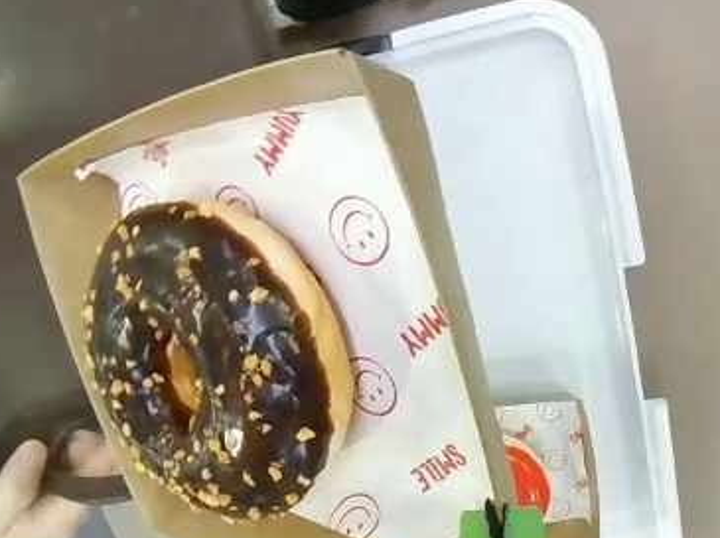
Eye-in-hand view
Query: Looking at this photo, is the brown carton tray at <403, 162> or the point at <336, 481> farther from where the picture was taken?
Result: The point at <336, 481> is further away.
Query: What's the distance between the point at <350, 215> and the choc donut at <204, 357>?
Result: 4.8 cm
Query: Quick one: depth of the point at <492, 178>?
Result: Maybe 46.3 cm.
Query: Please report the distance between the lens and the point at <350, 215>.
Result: Maybe 16.3 cm.
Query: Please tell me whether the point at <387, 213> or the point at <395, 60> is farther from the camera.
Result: The point at <395, 60>, by depth.
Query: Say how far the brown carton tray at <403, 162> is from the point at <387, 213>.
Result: Roughly 1.5 cm.
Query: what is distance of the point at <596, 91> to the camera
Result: It's roughly 41.4 cm from the lens.
